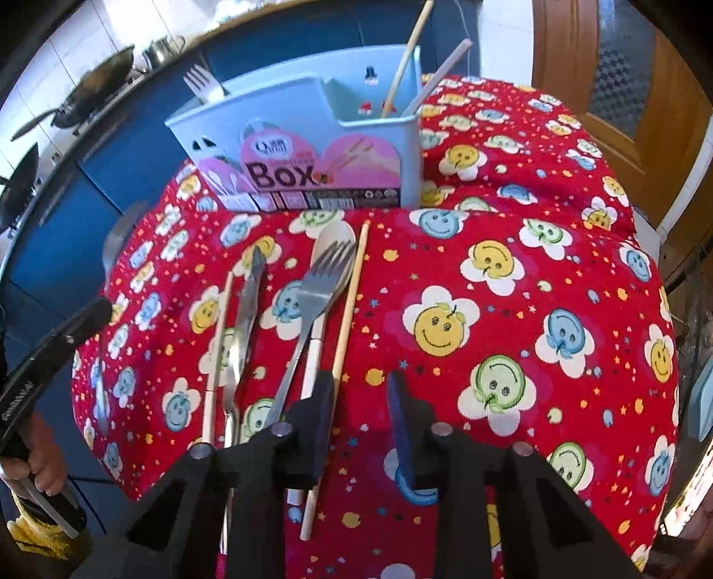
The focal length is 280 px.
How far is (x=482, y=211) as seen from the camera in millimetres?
165

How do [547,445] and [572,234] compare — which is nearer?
[547,445]

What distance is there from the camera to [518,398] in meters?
0.111

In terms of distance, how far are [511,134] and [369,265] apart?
0.210 meters

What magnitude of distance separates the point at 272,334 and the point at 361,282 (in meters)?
0.061

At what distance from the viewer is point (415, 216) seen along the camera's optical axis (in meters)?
0.173

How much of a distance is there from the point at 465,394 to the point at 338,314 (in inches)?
3.17

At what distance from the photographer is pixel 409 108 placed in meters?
0.121

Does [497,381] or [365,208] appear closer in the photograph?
[497,381]

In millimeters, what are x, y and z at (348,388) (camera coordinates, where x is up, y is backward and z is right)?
(-40, -133, -4)

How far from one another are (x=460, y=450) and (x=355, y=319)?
0.095 meters

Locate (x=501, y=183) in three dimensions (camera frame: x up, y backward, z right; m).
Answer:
(0.105, -0.186, 0.120)

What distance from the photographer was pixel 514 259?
14.3 cm

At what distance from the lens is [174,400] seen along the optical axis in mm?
154

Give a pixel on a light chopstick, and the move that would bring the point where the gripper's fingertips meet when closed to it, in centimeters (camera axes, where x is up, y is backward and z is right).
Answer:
(345,329), offset (2.6, -1.5, -0.8)

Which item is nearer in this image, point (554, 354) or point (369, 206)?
point (554, 354)

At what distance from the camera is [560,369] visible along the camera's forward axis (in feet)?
0.362

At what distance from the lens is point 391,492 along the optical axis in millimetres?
106
